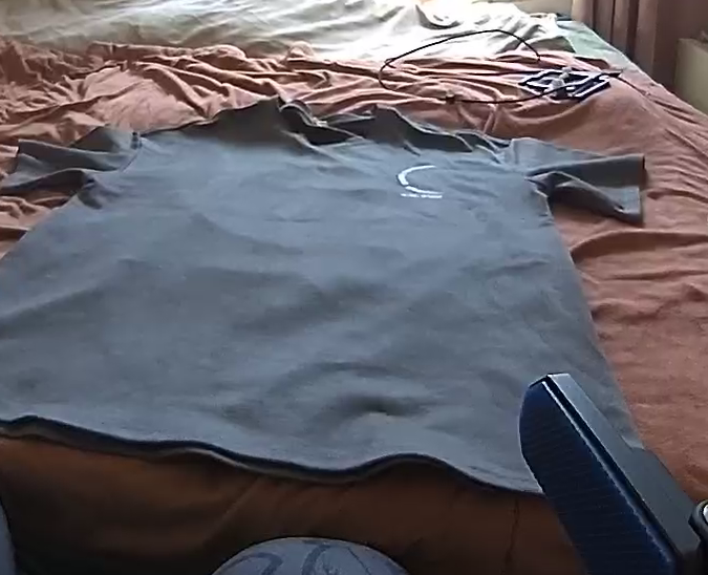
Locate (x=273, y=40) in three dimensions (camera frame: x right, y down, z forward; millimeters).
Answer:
(-158, -502, 1281)

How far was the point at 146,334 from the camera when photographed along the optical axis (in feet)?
1.608

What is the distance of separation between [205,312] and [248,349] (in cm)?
6.4

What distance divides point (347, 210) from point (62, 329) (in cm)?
32.7

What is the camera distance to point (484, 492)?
0.363 metres

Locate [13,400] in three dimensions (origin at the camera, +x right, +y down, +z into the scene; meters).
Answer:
(-0.228, 0.084, 0.407)

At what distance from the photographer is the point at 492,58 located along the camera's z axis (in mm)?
1253

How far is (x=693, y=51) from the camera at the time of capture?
162.9cm

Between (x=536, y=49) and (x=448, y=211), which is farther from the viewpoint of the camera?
(x=536, y=49)

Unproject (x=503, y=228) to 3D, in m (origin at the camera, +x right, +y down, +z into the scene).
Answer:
(0.151, -0.056, 0.654)

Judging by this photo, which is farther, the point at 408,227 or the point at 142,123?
the point at 142,123

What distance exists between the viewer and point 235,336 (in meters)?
0.495

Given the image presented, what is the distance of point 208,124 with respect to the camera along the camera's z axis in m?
0.936

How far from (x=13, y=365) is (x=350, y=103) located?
67.1 cm

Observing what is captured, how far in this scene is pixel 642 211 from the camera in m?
0.703

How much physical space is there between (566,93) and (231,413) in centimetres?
77.7

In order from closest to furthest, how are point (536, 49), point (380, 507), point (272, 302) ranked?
point (380, 507), point (272, 302), point (536, 49)

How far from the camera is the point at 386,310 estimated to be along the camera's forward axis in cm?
52.9

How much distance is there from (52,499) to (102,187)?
43.2cm

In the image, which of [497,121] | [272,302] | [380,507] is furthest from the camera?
[497,121]

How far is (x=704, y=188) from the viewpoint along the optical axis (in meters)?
0.760

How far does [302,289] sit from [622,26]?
1644 millimetres

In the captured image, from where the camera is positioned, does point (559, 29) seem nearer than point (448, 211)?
No
